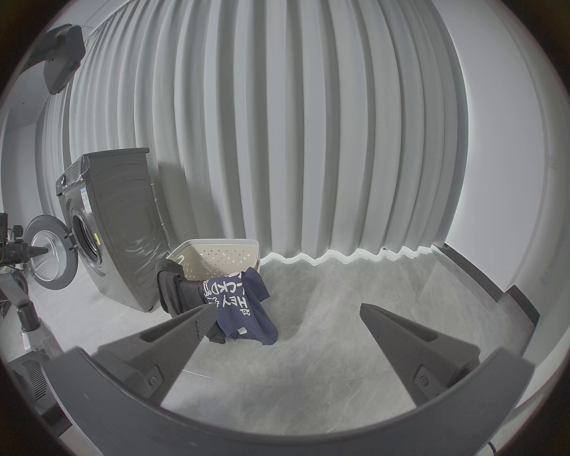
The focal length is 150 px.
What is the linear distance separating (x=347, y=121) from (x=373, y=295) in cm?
101.3

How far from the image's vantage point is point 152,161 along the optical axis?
743mm

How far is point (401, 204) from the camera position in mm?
926

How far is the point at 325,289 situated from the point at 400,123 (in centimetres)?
109.5

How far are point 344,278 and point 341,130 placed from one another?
0.909 meters

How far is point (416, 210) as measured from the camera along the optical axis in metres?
0.938

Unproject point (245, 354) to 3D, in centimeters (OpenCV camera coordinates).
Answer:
(-16.2, 51.6, 50.5)

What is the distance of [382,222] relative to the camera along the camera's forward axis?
96.7 centimetres

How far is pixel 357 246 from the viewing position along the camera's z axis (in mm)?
1085

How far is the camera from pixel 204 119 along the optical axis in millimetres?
766

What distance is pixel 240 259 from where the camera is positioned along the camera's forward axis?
70.4 cm

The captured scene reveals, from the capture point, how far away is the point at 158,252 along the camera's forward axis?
75.5 centimetres

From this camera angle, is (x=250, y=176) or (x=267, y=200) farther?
(x=267, y=200)

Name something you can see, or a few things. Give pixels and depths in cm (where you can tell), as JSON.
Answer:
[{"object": "dark baseboard", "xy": [481, 278]}, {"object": "basket", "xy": [219, 254], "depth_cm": 69.8}]

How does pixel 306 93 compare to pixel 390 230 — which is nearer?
pixel 306 93

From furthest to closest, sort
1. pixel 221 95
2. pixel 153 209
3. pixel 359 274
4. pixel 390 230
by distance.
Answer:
1. pixel 390 230
2. pixel 359 274
3. pixel 153 209
4. pixel 221 95

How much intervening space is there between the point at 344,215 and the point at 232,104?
0.979 metres

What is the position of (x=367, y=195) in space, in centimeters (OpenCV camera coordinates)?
(54.0, -21.1, 93.1)
